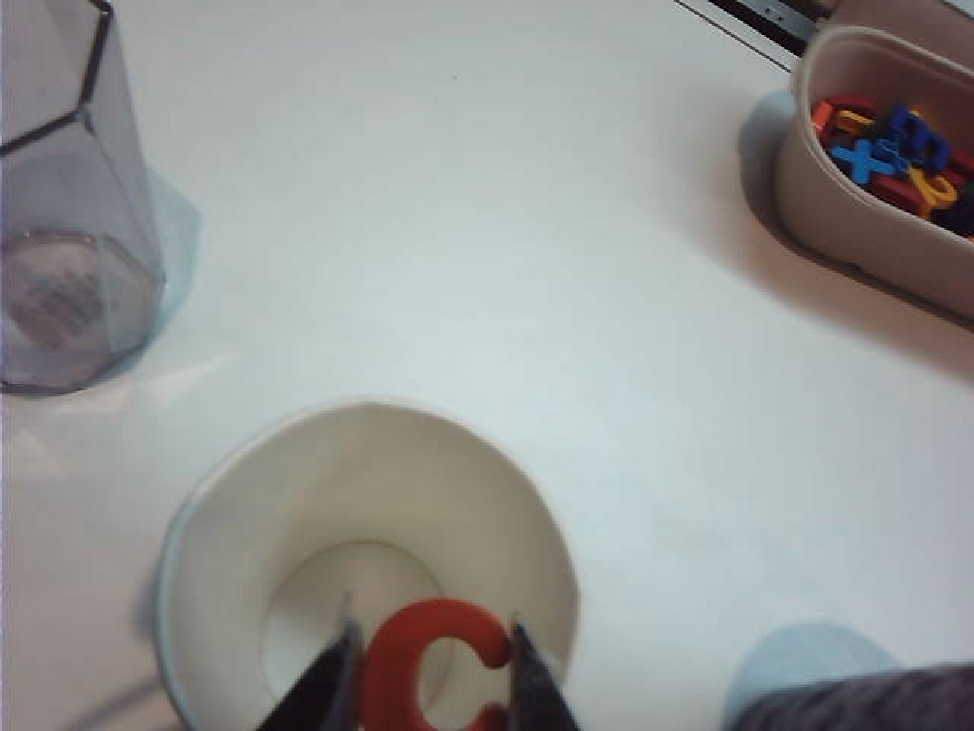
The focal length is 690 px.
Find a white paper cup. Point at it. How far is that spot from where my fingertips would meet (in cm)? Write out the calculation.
Where the fingertips would meet: at (431, 632), depth ≈ 9.6 cm
White paper cup: at (381, 506), depth ≈ 17.8 cm
Ahead = object depth - fingertip depth = 17.8 - 9.6 = 8.2 cm
Right of the fingertips ≈ -2.0 cm
Down from the fingertips ≈ 0.0 cm
Straight-line distance = √(ahead² + right² + down²) = √(8.2² + (-2.0)² + 0.0²) = 8.4 cm
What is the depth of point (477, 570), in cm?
16.4
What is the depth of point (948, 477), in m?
0.269
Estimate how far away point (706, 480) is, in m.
0.244
